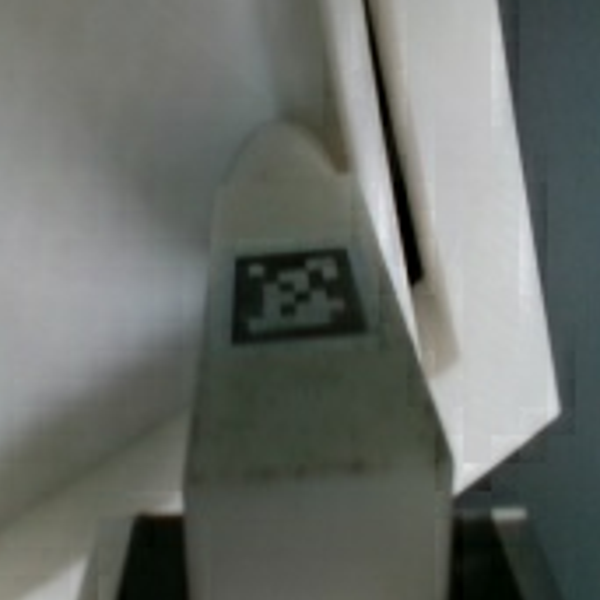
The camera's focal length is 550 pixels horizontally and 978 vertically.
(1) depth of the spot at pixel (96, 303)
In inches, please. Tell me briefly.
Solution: Maybe 6.0 inches.
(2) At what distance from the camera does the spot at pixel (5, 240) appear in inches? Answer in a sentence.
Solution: It's about 5.7 inches away.
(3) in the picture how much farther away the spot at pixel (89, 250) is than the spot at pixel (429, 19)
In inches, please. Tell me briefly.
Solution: Approximately 1.2 inches.
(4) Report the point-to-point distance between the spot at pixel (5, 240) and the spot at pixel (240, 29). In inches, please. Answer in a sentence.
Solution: The distance is about 2.8 inches.
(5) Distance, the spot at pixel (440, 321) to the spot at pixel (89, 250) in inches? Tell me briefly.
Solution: approx 3.6 inches
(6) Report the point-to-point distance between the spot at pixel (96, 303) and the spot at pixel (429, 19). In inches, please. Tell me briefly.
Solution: 3.8 inches
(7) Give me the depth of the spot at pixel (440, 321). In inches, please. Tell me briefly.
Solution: Maybe 5.2 inches.
